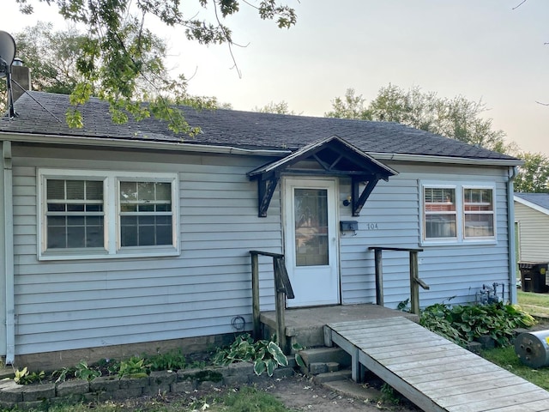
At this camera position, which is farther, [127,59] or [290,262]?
[290,262]

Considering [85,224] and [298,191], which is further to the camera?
[298,191]

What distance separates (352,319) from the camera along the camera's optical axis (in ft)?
18.7

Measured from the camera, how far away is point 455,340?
19.8 ft

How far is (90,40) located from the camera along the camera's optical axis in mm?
4648

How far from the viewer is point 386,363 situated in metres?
4.43

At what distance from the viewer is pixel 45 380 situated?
475 centimetres

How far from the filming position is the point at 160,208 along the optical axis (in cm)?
577

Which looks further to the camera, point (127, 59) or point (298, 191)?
point (298, 191)

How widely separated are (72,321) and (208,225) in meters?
2.11

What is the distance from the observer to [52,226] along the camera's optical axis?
5.21 m

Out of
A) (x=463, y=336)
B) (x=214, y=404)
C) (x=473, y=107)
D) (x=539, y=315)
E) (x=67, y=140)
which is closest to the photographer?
(x=214, y=404)

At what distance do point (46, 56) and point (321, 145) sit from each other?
19994 mm

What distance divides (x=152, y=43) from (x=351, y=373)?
15.4ft

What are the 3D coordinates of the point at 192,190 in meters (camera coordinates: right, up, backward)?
(-1.17, 0.23, -5.90)

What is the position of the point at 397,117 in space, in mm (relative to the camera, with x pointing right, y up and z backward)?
(9553, 6890, -32188)

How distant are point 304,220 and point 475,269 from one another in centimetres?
365

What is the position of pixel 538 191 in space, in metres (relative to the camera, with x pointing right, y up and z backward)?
(22.96, 1.23, -36.09)

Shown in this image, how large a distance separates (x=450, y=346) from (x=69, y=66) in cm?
2156

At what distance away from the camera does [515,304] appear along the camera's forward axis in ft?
26.6

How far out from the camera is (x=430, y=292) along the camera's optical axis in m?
7.42

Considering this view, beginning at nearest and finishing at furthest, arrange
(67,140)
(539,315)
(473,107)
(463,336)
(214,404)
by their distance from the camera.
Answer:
(214,404) → (67,140) → (463,336) → (539,315) → (473,107)

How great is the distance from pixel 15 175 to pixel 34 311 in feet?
5.47
